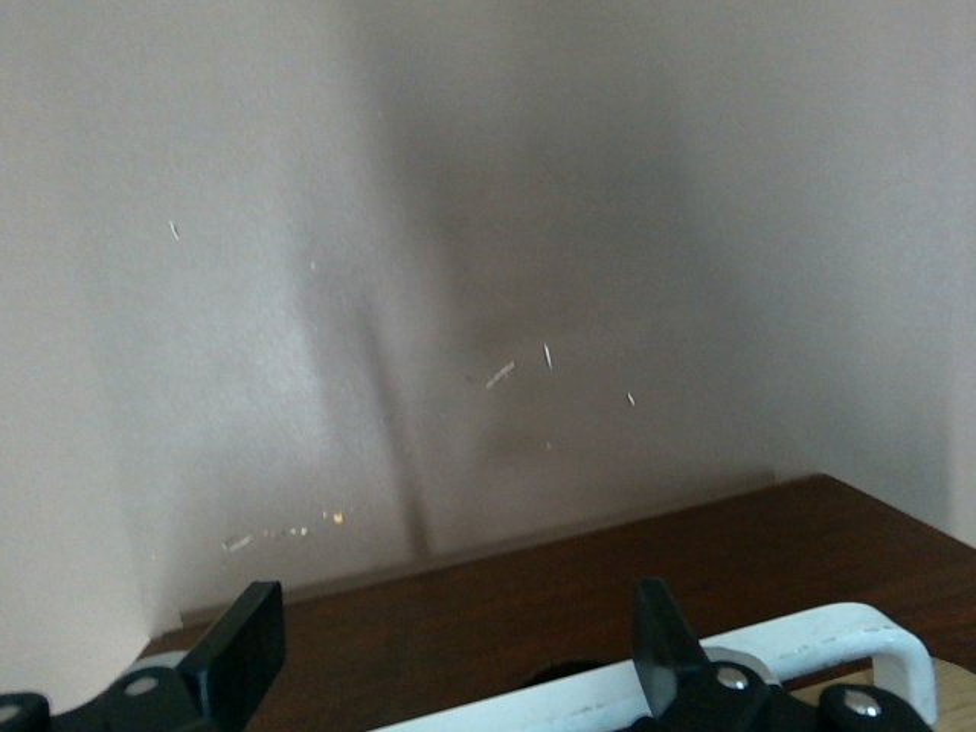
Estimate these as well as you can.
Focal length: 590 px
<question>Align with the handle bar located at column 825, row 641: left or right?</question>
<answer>right</answer>
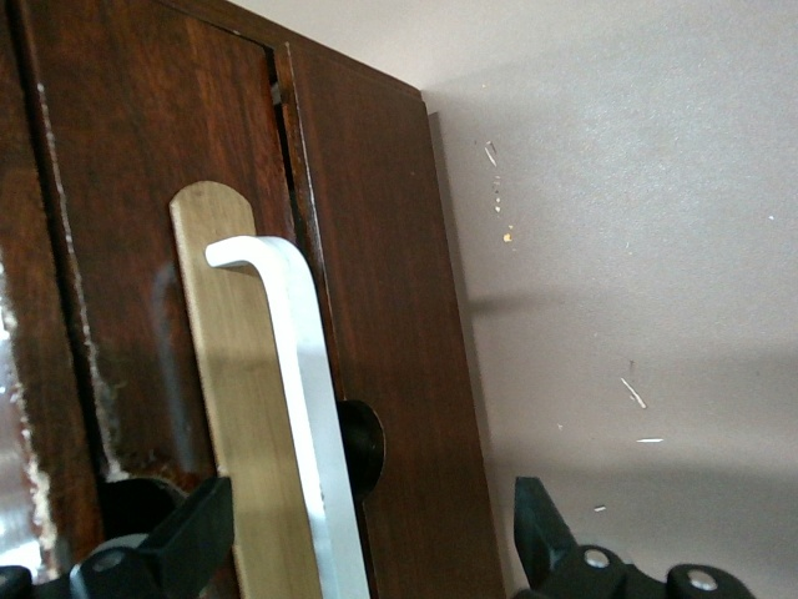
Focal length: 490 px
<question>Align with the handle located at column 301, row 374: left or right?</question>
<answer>left</answer>
